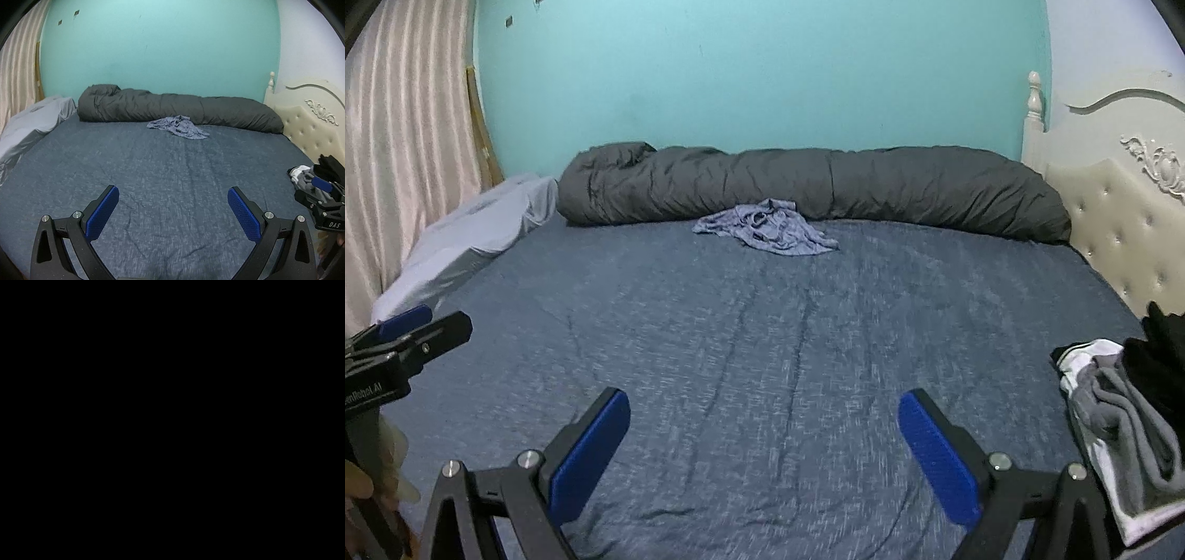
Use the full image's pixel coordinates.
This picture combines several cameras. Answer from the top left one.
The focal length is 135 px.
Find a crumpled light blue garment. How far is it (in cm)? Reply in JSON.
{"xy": [179, 127], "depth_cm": 84.2}
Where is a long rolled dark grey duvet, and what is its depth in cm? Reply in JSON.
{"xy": [172, 107], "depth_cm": 89.1}
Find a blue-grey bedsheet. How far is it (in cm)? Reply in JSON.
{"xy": [164, 172], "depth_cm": 53.9}
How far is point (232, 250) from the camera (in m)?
0.287
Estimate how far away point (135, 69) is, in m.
1.017
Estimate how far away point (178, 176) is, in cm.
53.0
